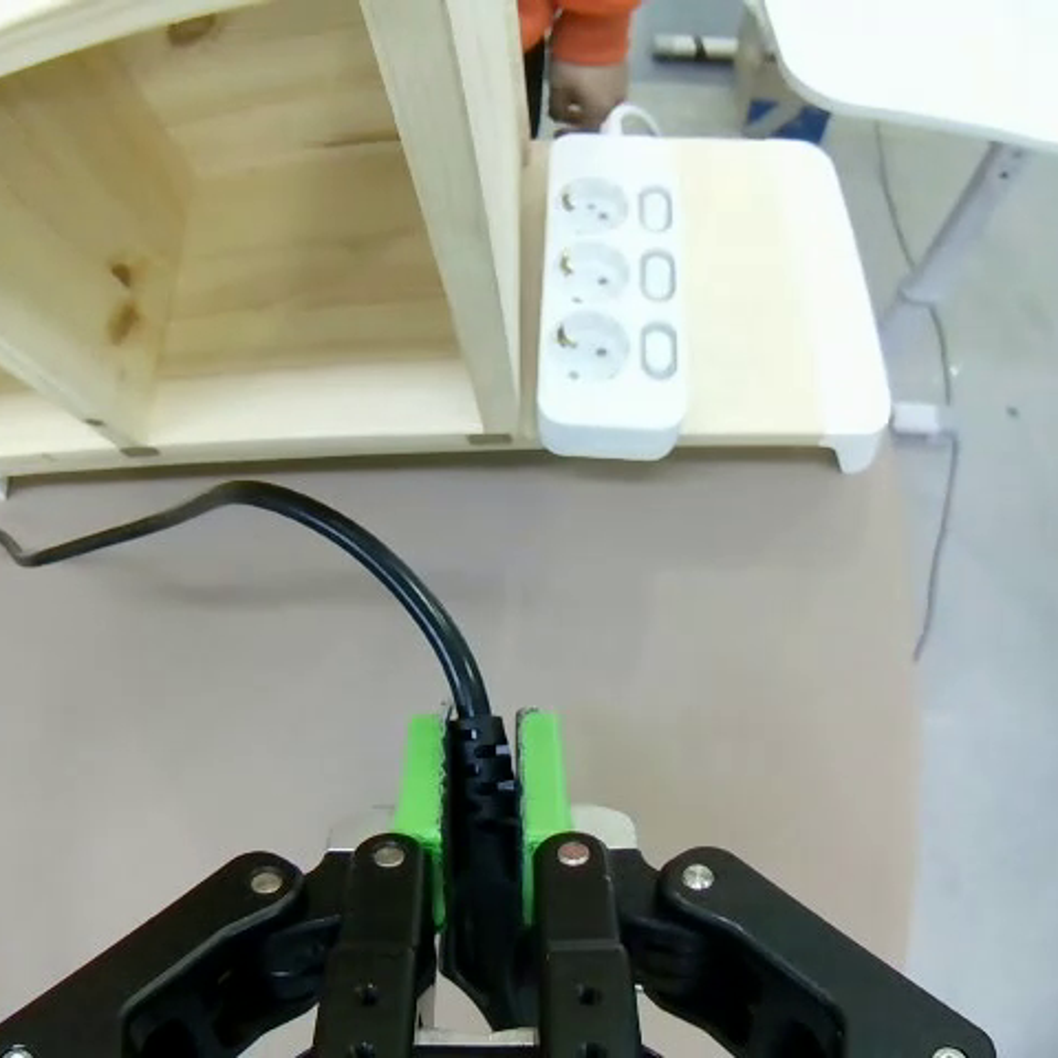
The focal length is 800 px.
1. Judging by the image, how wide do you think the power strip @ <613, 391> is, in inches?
Somewhere near 2.7 in.
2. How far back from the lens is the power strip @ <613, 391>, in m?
0.352 m, roughly.
